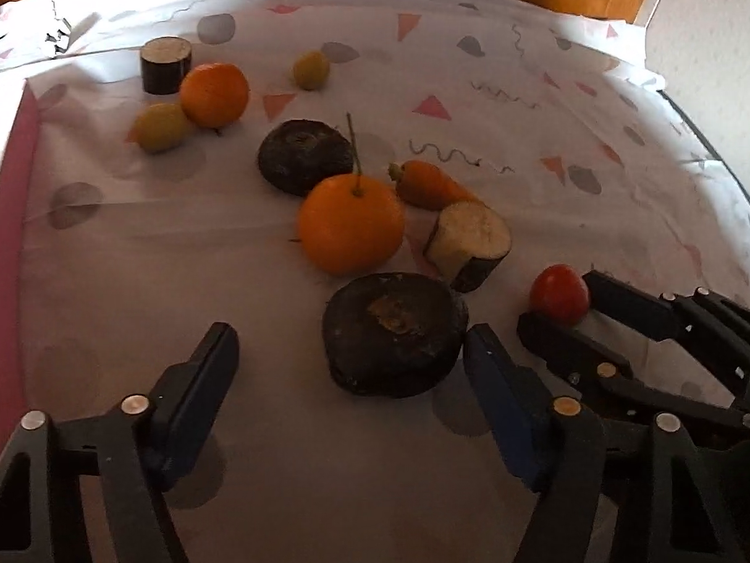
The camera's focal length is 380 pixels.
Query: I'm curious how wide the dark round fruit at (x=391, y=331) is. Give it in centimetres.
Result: It measures about 4.5 centimetres.
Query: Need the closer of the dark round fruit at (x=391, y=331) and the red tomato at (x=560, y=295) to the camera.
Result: I'd say the dark round fruit.
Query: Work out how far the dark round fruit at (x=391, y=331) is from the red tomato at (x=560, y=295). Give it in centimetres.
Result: approx 8.0 centimetres
